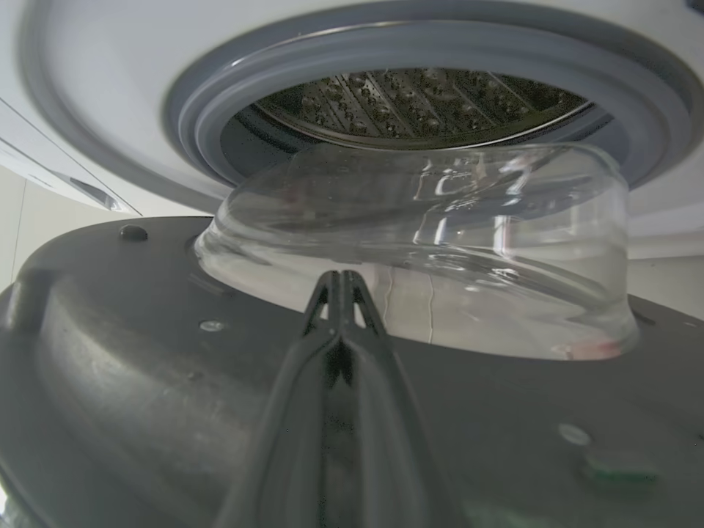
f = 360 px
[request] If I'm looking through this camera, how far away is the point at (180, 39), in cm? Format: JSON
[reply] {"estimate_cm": 13.8}
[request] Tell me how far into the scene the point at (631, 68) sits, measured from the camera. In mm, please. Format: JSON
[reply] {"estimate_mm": 155}
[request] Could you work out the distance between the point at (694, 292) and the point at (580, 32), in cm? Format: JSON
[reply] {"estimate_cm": 53.0}
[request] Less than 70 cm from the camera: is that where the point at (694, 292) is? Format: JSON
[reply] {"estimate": true}
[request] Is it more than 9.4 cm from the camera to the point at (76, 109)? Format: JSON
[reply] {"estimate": true}
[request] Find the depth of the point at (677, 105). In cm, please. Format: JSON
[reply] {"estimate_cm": 17.7}
